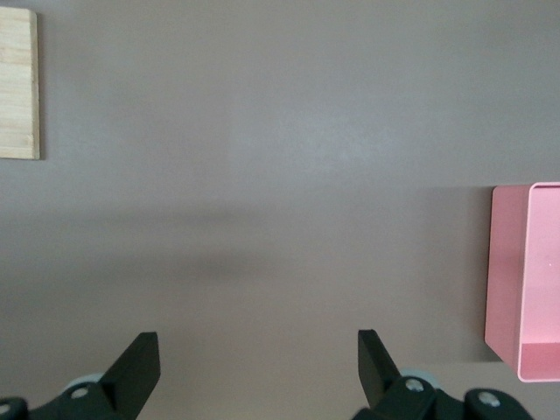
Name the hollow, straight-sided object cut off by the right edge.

It is a pink rectangular bin.

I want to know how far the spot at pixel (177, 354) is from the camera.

63.1 centimeters

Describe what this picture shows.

A mostly empty grey surface is seen from above, with a pale wooden piece at the upper left, a pink open container at the right and two black gripper fingers along the bottom.

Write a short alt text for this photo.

A gripper's black fingers above a plain grey surface, with a pink bin and a piece of pale wood at the edges.

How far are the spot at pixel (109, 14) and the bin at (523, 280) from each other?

79.6 centimeters

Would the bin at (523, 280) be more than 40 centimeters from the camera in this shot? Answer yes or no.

yes

